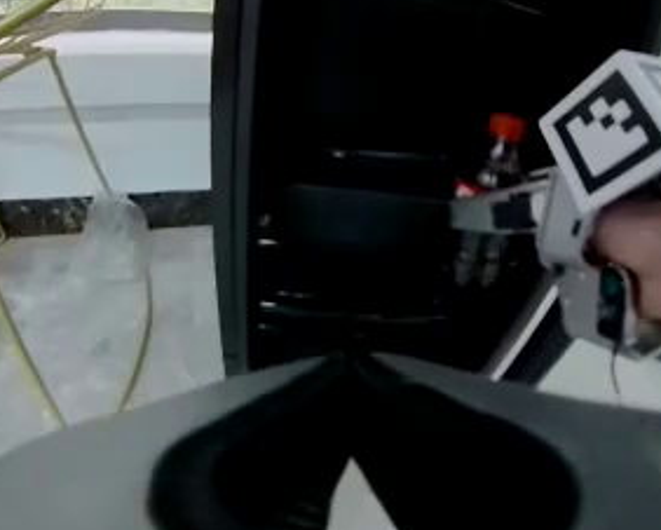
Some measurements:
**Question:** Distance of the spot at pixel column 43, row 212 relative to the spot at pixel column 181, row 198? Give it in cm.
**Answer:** roughly 30.9 cm

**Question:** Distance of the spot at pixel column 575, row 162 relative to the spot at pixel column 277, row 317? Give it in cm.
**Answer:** roughly 41.6 cm

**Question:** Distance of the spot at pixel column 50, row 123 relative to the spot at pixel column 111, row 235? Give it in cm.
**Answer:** roughly 25.1 cm

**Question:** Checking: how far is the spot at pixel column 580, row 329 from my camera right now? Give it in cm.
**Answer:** roughly 20.1 cm

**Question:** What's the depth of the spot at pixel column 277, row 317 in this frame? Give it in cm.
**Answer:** roughly 50.0 cm

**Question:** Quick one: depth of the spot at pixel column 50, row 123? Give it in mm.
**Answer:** roughly 530 mm

